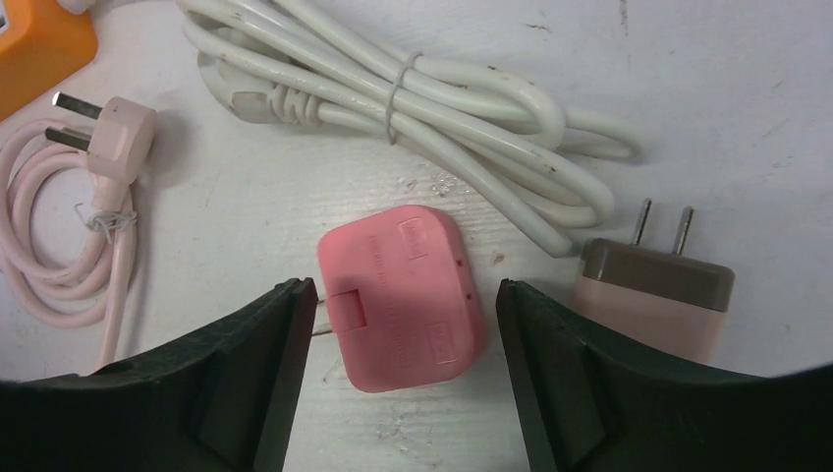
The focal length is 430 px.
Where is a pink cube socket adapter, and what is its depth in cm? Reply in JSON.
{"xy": [403, 305], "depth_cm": 15.8}
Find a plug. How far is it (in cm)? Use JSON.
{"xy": [654, 294], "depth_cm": 12.7}
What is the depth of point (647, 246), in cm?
15.1
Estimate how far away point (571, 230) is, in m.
0.16
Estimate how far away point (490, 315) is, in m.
0.17
